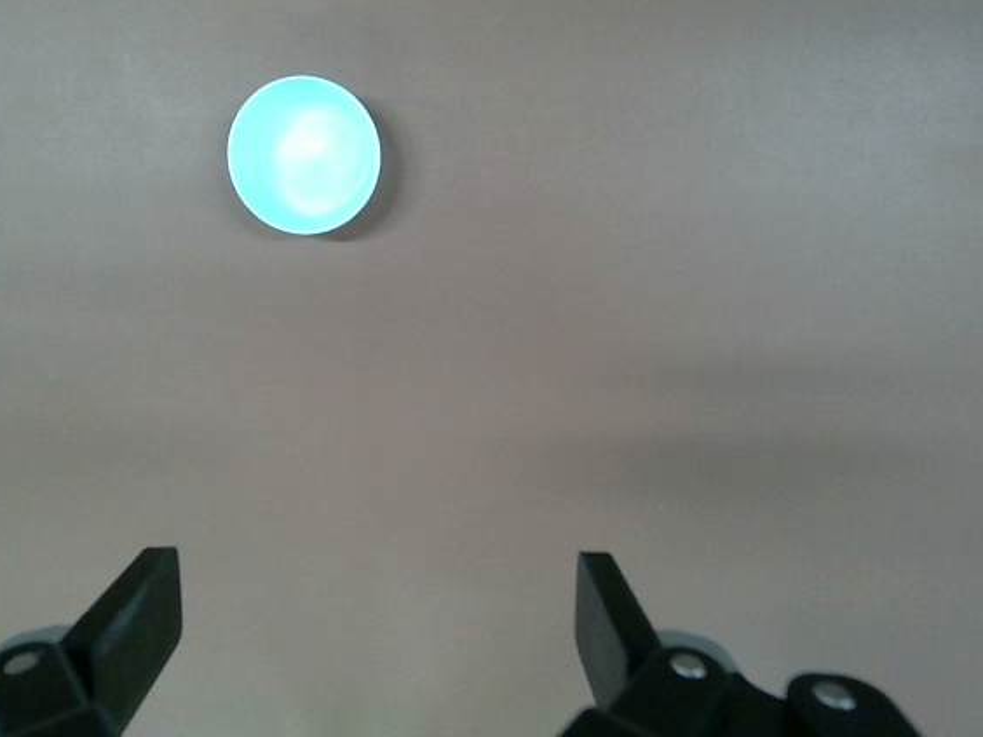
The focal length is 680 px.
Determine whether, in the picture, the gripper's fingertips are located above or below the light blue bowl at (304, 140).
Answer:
below
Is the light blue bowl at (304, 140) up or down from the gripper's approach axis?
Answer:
up
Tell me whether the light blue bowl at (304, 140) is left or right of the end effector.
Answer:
left
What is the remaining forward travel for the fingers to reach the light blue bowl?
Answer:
approximately 410 mm
